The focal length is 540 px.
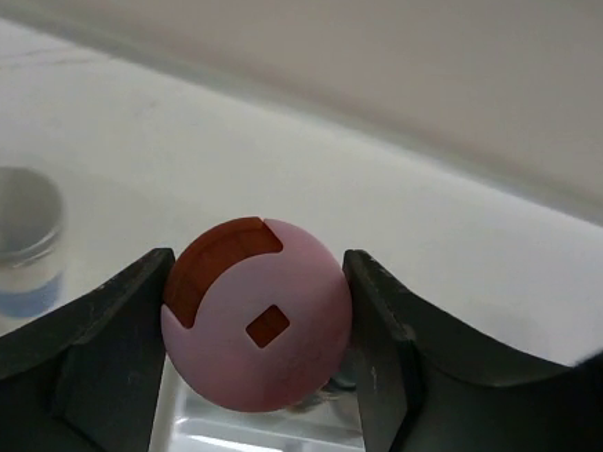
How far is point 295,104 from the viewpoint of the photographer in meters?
0.627

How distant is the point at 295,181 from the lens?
568 millimetres

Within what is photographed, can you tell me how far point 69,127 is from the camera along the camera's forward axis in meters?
0.500

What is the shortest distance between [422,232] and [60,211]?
1.320ft

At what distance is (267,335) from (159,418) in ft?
1.068

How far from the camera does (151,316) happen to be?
126mm

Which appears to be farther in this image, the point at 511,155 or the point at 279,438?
the point at 511,155

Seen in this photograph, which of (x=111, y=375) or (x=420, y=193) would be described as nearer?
(x=111, y=375)

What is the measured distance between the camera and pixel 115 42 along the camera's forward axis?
57.1 centimetres

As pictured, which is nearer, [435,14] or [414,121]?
[435,14]

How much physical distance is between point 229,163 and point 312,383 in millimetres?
434

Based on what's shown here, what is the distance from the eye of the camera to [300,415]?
0.455 metres

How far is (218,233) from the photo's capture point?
0.447 feet

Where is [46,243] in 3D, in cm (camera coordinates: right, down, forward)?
(-14.4, 1.0, 29.6)

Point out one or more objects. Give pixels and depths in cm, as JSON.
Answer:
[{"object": "pink-lidded bottle", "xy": [255, 331], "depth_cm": 12.8}]

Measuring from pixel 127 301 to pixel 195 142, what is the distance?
45.5 centimetres

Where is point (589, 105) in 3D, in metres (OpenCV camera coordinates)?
(0.306, -0.129, 0.577)

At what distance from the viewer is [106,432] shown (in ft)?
0.313
